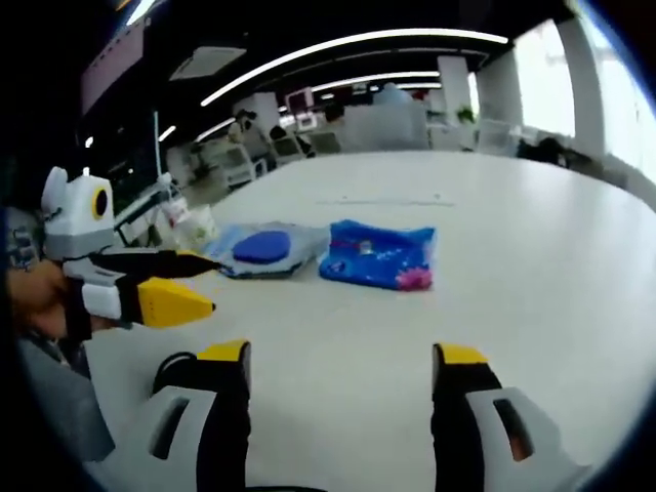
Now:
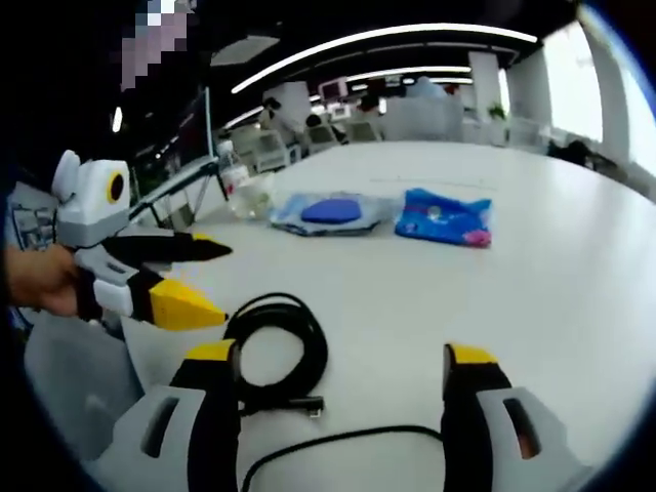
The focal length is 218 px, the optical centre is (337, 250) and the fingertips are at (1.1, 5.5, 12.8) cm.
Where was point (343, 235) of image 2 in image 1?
[268, 278]
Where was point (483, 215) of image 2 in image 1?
[425, 248]
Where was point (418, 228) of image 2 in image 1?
[346, 268]
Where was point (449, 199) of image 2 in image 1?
[383, 230]
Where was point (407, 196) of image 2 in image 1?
[333, 230]
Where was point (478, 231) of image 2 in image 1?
[416, 269]
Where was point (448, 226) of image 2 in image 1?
[380, 264]
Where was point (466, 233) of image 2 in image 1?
[401, 273]
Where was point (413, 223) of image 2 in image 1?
[340, 263]
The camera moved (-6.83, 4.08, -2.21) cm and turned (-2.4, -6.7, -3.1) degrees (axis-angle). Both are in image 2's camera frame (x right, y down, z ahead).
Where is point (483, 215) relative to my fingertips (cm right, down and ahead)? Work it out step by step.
Same point in image 1: (425, 248)
Lens distortion: too large to triangulate
Estimated depth ≈ 23.8 cm
Right of the camera ≈ 19.1 cm
Down from the camera ≈ -4.5 cm
From the fingertips = (right, down, depth) - fingertips = (19.1, -4.5, 23.8) - (1.1, 5.5, 12.8) = (18.0, -10.0, 11.0) cm
Between the fingers? no
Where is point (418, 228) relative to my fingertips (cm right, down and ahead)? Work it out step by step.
Same point in image 1: (346, 268)
Lens distortion: too large to triangulate
Estimated depth ≈ 27.2 cm
Right of the camera ≈ 10.6 cm
Down from the camera ≈ -2.9 cm
From the fingertips = (right, down, depth) - fingertips = (10.6, -2.9, 27.2) - (1.1, 5.5, 12.8) = (9.5, -8.4, 14.4) cm
Between the fingers? no
